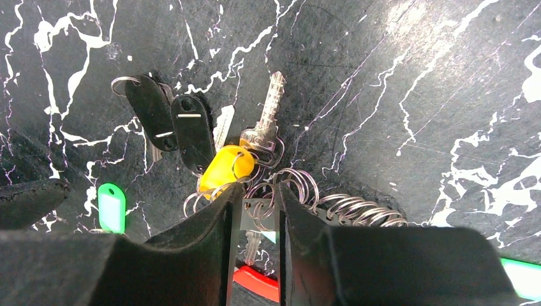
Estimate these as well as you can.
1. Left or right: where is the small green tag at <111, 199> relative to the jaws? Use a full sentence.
The small green tag at <111, 199> lies to the gripper's left.
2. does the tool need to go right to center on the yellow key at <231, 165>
No.
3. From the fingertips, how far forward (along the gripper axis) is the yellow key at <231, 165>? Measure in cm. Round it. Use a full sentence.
In the gripper's forward direction, the gap from the tips to the yellow key at <231, 165> measures 1 cm.
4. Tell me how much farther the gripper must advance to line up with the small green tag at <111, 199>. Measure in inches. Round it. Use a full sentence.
Along the gripper's pointing direction, the small green tag at <111, 199> lies ahead of the fingertips by 1 in.
